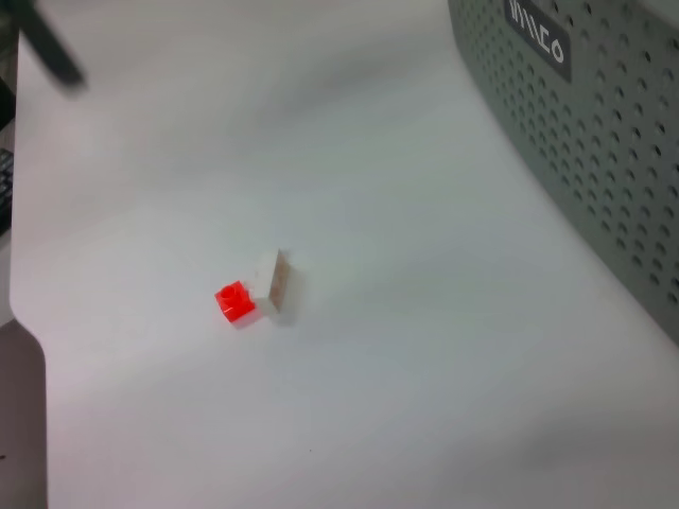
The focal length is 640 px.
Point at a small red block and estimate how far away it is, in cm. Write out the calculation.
Pixel: (234, 301)
Opposite edges: (225, 286), (243, 315)
Apparent size = sqrt((243 - 225)^2 + (315 - 286)^2) = 34 px
Physical size: about 1.8 cm
Depth = focal length * physical size / apparent size = 640 * 1.8 / 34 = 33.9 cm
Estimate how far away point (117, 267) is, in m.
0.39
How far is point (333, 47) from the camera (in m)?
0.46
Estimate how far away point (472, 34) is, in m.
0.34
